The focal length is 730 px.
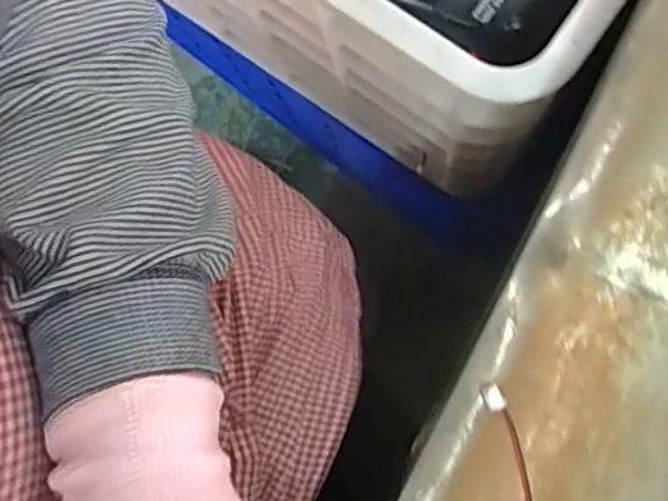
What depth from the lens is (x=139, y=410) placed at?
0.691 ft

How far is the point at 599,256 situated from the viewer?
28.7 cm

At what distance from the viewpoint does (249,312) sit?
0.409 meters

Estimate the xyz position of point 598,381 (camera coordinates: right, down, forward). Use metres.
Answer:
(0.105, 0.051, 0.282)

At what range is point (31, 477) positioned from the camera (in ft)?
0.764

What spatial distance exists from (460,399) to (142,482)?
0.420 feet

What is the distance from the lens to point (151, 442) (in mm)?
208

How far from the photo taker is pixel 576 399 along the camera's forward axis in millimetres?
283

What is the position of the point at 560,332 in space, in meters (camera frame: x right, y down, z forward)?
(0.092, 0.033, 0.288)

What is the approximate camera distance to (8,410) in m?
0.222

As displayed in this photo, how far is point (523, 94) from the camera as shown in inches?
14.92

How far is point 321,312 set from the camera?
434 mm

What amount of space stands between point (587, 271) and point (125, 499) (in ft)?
0.612

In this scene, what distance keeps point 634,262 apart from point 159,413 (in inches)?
7.39

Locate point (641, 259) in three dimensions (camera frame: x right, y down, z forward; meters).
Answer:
(0.125, 0.003, 0.285)
